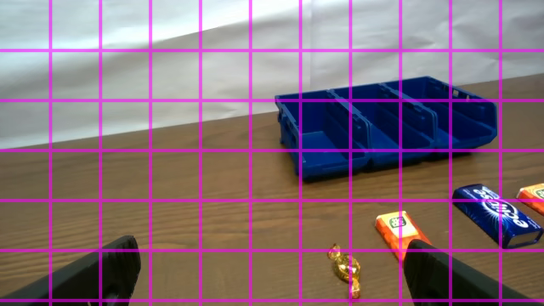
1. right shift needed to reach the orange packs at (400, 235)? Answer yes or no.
yes
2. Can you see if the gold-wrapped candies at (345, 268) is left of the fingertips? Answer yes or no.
no
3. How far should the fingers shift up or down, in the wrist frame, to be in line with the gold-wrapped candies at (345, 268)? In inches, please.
down 5.7 inches
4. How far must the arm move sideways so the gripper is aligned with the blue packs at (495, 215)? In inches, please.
right 9.1 inches
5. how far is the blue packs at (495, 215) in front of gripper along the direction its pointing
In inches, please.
6.8 inches
